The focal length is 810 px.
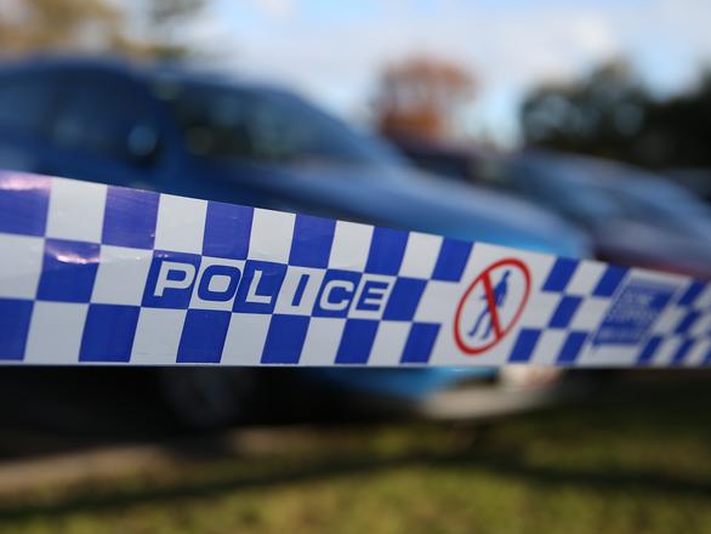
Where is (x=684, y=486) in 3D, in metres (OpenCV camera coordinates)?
(1.31, 0.87, 3.21)

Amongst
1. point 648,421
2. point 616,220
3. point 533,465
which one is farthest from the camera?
point 616,220

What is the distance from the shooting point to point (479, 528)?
273 centimetres

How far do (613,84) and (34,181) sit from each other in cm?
4124

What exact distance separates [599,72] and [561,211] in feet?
123

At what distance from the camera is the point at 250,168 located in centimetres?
325

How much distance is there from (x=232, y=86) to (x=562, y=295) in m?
2.80

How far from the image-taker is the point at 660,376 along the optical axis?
16.0ft

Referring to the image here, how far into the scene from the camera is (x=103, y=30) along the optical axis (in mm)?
30415

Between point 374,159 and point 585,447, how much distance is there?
1645 mm

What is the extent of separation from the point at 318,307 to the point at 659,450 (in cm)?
294

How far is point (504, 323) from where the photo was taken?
1387mm

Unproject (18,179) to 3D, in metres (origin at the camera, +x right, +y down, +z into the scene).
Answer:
(-0.39, -0.10, 0.94)

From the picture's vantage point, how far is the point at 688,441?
149 inches

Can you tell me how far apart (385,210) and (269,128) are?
3.40ft

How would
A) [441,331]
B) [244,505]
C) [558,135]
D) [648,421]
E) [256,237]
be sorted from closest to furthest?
1. [256,237]
2. [441,331]
3. [244,505]
4. [648,421]
5. [558,135]

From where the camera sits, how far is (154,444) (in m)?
3.26

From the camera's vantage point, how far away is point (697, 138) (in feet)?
98.3

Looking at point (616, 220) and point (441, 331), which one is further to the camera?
point (616, 220)

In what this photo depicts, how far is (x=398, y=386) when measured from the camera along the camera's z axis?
301 cm

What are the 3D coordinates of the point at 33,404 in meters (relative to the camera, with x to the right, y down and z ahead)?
(-1.45, 0.62, 3.65)

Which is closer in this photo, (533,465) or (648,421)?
(533,465)

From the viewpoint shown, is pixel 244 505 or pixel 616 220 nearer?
pixel 244 505
